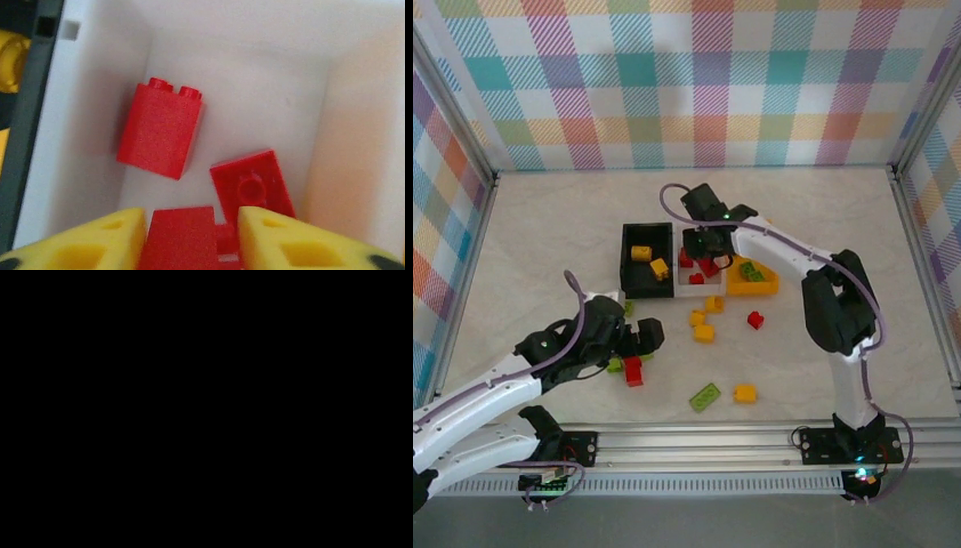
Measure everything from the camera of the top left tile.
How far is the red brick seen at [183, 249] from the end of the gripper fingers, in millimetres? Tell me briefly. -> roughly 9 millimetres
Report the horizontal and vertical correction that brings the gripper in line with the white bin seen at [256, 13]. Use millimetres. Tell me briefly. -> 26 millimetres to the right and 48 millimetres up, roughly.
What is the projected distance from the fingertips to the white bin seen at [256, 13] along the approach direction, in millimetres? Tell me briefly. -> Roughly 62 millimetres.
